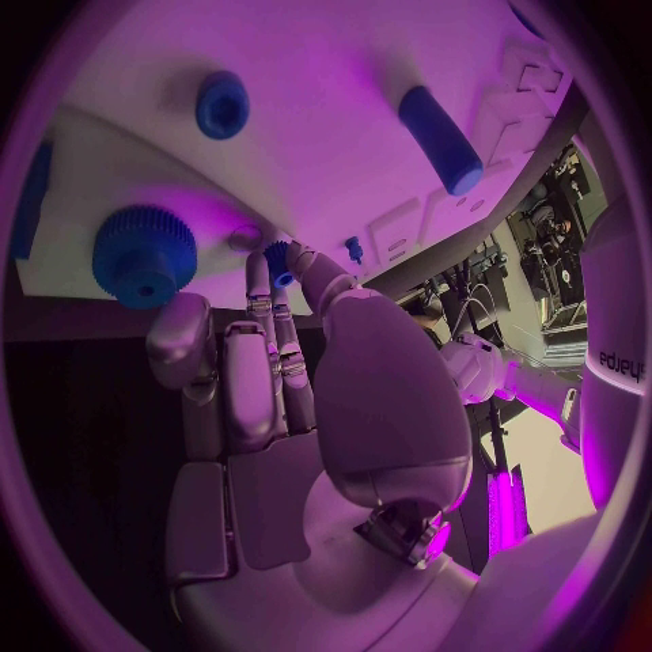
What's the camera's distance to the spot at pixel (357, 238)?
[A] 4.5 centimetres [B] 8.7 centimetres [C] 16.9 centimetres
C
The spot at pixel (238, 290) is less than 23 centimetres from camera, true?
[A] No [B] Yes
B
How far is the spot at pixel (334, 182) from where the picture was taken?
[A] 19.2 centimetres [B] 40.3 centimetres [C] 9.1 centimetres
C
